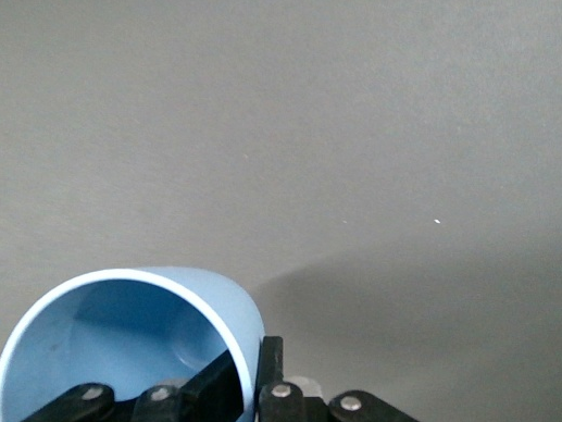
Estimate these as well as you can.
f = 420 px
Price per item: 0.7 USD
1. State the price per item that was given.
The price per item is 0.7 USD.
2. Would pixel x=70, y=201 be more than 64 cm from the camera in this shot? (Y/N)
N
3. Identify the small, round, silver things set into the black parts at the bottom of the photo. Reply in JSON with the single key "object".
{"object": "screws"}
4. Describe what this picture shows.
A light blue cup lies tilted at the black fingers of a gripper, against a plain grey surface with a soft shadow on the right.
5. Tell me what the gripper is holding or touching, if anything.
The gripper has a light blue cup between its fingers.
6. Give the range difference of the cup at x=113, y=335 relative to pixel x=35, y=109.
Close to -13.7 cm.
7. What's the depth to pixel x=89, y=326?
About 16.3 cm.
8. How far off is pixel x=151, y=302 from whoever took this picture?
I'd estimate 19.2 cm.
